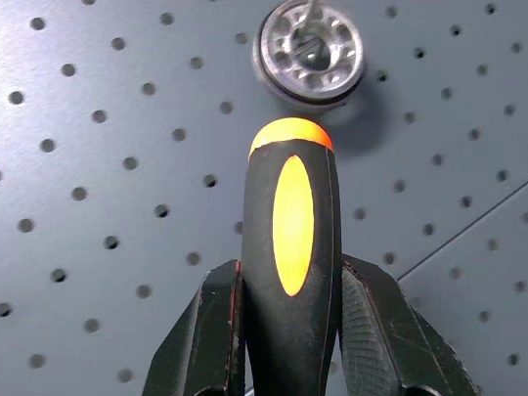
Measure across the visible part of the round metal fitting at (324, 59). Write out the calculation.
Actual size ≈ 4.9 cm
Edges: (261, 28), (360, 77)
Apparent size = √((360 - 261)² + (77 - 28)²) = 110 px
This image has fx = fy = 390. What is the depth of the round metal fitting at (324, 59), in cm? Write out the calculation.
Depth = focal length × actual size / apparent size = 390 × 4.9 / 110 = 17.4 cm
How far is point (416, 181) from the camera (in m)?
0.197
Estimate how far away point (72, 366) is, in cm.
16.9
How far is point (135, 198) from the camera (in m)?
0.179
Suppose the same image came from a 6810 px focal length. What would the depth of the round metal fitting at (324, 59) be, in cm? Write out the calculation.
Depth = focal length × actual size / apparent size = 6810 × 4.9 / 110 = 303.4 cm
